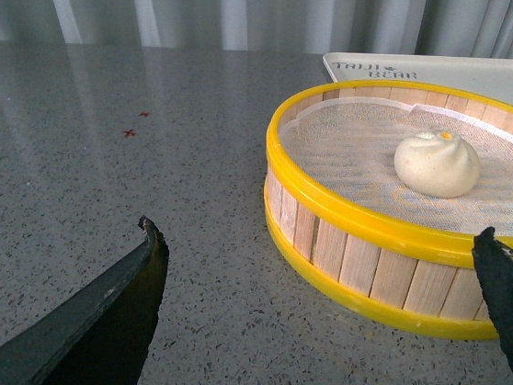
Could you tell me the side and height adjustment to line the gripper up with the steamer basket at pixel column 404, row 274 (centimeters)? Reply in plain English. The in-plane displacement between the gripper axis and the steamer basket at pixel column 404, row 274 amounts to 5.0 centimetres right and 6.5 centimetres down.
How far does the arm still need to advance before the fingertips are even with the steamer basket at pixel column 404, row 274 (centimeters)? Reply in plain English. The gripper's remaining advance to be level with the steamer basket at pixel column 404, row 274 is 5.2 centimetres.
